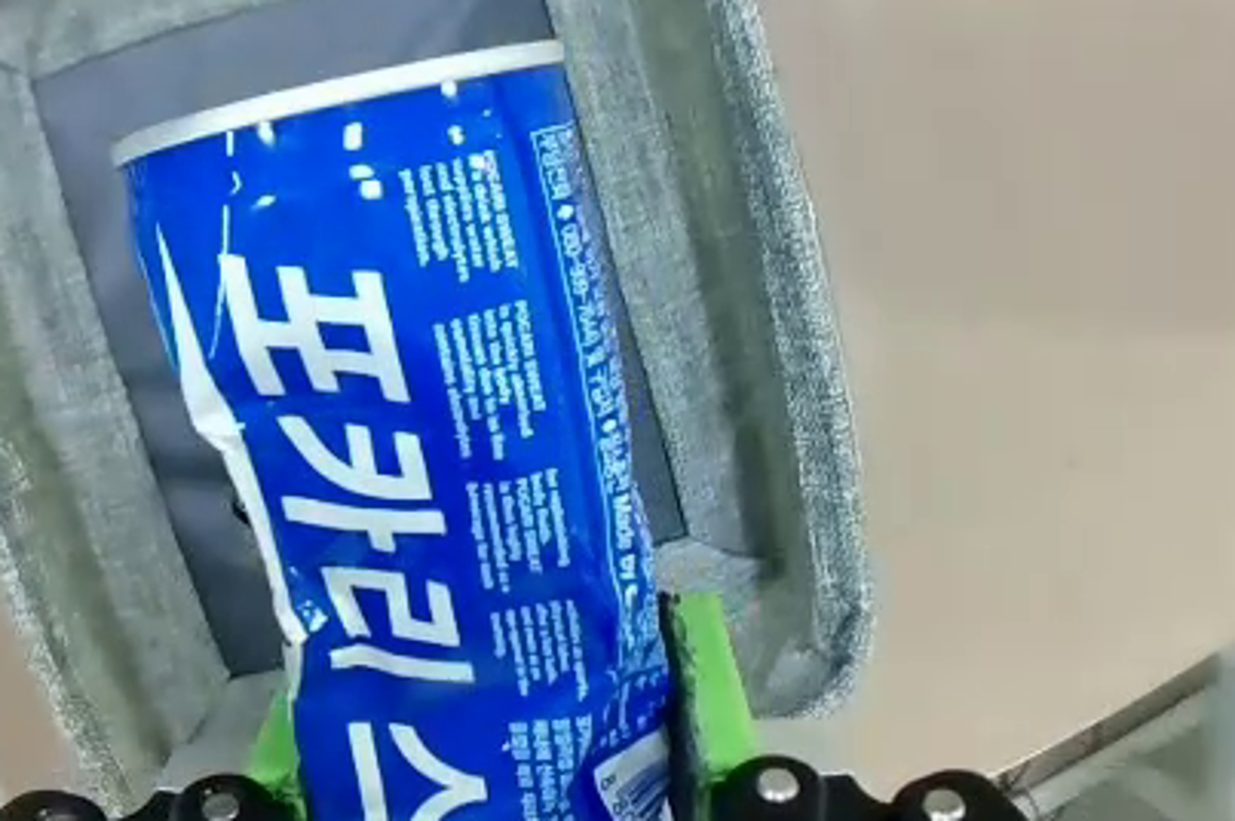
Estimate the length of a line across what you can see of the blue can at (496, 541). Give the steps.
Actual span ≈ 3.8 cm
Endpoints: (275, 587), (641, 511)
Span in the image = sqrt((641 - 275)^2 + (587 - 511)^2) = 374 px
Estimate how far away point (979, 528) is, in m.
0.394
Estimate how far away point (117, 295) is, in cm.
32.4
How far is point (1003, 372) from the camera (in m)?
0.386
